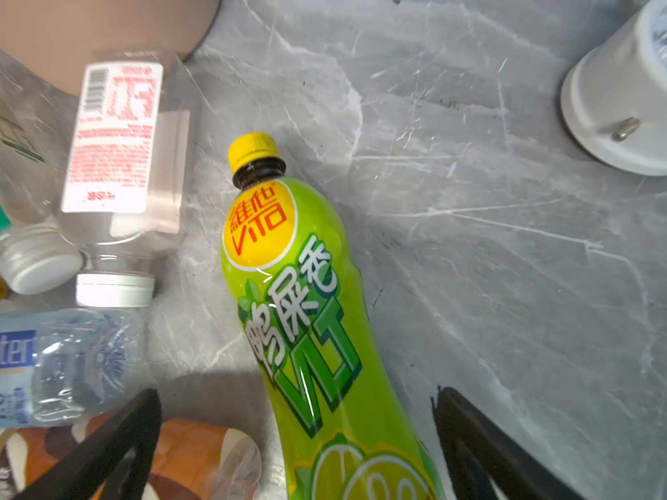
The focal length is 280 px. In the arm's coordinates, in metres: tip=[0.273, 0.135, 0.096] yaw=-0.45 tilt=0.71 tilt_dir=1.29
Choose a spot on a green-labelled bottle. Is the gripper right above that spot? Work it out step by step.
Green-labelled bottle: pixel (354, 452)
Where the gripper would land: (301, 385)
Error right in the image ≈ 0.020 m
Error up in the image ≈ -0.021 m
Image right, in the arm's axes = (cos(yaw), sin(yaw)) = (cos(-0.45), sin(-0.45)) = (0.900, -0.435)
Image up, in the arm's axes = (-sin(yaw), cos(yaw)) = (0.435, 0.900)
Move = error right × image right + error up × image up = 0.020 × (0.900, -0.435) + (-0.021) × (0.435, 0.900) = (0.009, -0.028) m
New position = tip + move = (0.273, 0.135) + (0.009, -0.028) = (0.282, 0.107) m
Distance to move = √(0.009² + (-0.028)²) = 0.029 m
Lined up (within 0.02 m)? 0.029 ≥ 0.02, so no
